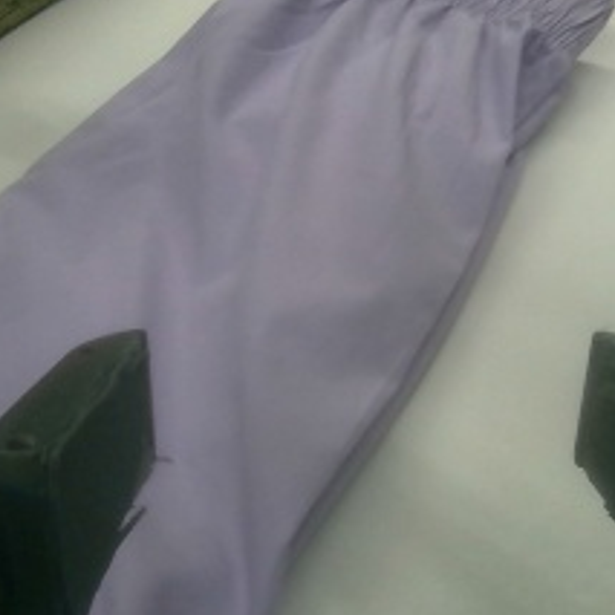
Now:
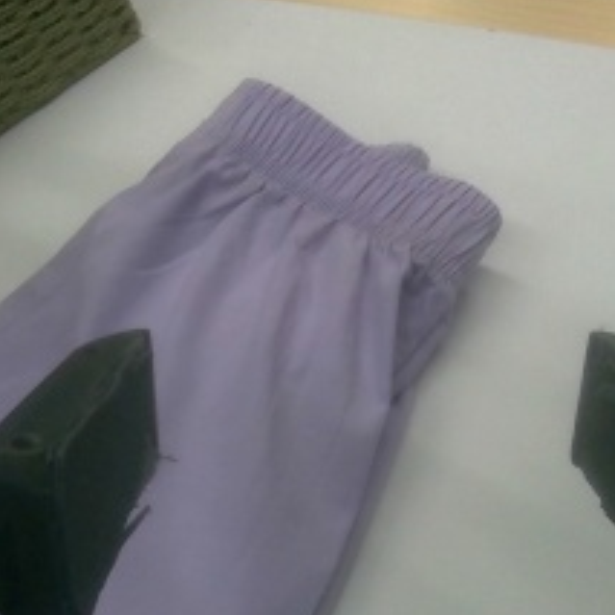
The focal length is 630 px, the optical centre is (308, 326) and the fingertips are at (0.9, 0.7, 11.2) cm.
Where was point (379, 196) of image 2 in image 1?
out of view
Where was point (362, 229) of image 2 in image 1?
[477, 12]
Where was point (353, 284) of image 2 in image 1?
[471, 56]
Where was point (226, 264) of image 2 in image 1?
[342, 49]
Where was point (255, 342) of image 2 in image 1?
[376, 107]
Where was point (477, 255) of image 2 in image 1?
[594, 29]
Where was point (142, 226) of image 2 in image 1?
[259, 16]
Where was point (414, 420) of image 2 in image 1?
[526, 181]
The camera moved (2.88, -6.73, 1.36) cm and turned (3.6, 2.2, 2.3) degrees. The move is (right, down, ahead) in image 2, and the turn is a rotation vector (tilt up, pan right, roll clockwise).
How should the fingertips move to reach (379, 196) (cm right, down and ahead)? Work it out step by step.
Match in image 1: out of view, so can't triangulate
Depth by eye: about 22.6 cm
Right of the camera = (x - centre x) * depth / focal length = (379 - 308) * 22.6 / 630 = 2.5 cm
Down from the camera = (y - centre y) * depth / focal length = (196 - 326) * 22.6 / 630 = -4.7 cm
From the fingertips = (right, down, depth) - fingertips = (2.5, -4.7, 22.6) - (0.9, 0.7, 11.2) = (1.6, -5.4, 11.4) cm
Would the fingertips close on that exact spot? no
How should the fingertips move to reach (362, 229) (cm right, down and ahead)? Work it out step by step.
Match in image 1: (477, 12)
Lens distortion: small
With the camera's turn undone = (477, 12) rotated by (-3.6, -2.2, -2.3) degrees = (435, 57)
Parallax in y = 57 - 229 = -172 px
Pixels from centre = 57 - 326 = -269 px
Depth = (focal length * move down - pixels from centre * move ahead) / parallax = (630 * (-6.73) - (-269) * 1.36) / (-172) = (-4239.9 - (-365.84)) / (-172) = -3874.06 / (-172) = 22.5 cm
Right of the camera = (x - centre x) * depth / focal length = (362 - 308) * 22.5 / 630 = 1.9 cm
Down from the camera = (y - centre y) * depth / focal length = (229 - 326) * 22.5 / 630 = -3.5 cm
From the fingertips = (right, down, depth) - fingertips = (1.9, -3.5, 22.5) - (0.9, 0.7, 11.2) = (1.0, -4.2, 11.3) cm
Would the fingertips close on that exact spot? no
